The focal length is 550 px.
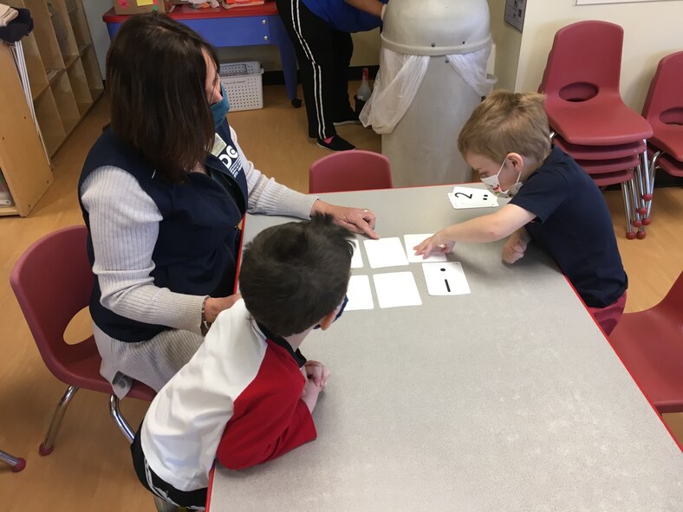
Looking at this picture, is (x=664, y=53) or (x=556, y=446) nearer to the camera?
(x=556, y=446)

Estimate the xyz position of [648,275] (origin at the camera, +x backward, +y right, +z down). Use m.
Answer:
(-2.31, 1.30, 0.08)

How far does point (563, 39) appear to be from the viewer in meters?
2.45

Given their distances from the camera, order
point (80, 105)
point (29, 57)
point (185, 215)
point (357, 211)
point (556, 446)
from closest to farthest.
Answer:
1. point (556, 446)
2. point (185, 215)
3. point (357, 211)
4. point (29, 57)
5. point (80, 105)

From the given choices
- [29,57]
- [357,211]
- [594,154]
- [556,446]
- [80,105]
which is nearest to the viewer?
[556,446]

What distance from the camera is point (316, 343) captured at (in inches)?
42.8

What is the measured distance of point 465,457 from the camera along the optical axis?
0.86 m

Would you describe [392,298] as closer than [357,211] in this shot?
Yes

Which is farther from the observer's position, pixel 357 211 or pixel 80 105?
pixel 80 105

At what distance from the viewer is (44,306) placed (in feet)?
4.40

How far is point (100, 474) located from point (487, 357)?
124 cm

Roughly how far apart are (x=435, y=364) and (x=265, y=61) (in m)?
3.85

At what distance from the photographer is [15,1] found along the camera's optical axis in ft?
9.96

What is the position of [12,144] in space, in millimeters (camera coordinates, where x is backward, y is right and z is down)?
(-2697, -1623, -552)

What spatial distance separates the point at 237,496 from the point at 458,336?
1.68ft

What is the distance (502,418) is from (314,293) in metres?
0.42

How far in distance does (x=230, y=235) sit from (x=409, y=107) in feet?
4.40

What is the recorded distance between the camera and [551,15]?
97.7 inches

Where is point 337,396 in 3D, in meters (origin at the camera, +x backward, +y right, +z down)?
(-0.97, -0.01, 0.25)

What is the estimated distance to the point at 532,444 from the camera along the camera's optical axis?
2.89 feet

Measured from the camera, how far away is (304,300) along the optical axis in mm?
746

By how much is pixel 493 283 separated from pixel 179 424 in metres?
0.73

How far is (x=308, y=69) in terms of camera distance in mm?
3252
